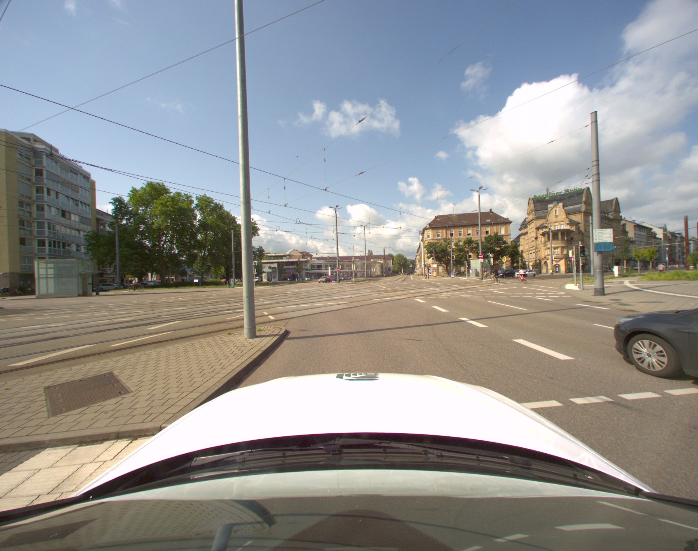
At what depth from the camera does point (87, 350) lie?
5840mm

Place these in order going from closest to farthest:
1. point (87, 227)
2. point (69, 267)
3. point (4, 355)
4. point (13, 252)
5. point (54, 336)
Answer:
point (4, 355), point (54, 336), point (69, 267), point (13, 252), point (87, 227)

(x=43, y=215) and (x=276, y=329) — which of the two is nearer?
(x=276, y=329)

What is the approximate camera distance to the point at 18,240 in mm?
37143

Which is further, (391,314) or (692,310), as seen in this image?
(391,314)

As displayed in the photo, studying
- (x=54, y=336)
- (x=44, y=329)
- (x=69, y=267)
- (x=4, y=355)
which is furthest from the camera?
(x=69, y=267)

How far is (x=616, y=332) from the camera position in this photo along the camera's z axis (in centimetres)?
449

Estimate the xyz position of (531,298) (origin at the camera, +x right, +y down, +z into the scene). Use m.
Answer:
(10.11, 1.40, 14.88)

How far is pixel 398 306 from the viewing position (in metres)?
12.5

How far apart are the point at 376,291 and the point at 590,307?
1435 cm

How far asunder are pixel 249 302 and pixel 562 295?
19.5 meters

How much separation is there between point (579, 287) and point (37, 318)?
34618mm

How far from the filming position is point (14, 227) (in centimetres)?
3675

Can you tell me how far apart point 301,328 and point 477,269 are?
62.8 metres

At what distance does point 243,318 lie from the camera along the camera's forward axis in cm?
992

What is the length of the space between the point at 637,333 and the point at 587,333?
298 centimetres

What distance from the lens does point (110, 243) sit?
44.0 meters

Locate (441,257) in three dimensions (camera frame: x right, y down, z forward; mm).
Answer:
(24749, -4687, 74076)

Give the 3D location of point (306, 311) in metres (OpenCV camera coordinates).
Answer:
(-2.04, 1.59, 11.22)

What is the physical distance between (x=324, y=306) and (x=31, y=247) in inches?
2218

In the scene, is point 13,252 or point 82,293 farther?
point 13,252

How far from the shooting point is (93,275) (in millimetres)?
32160

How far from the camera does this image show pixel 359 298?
16.5 metres
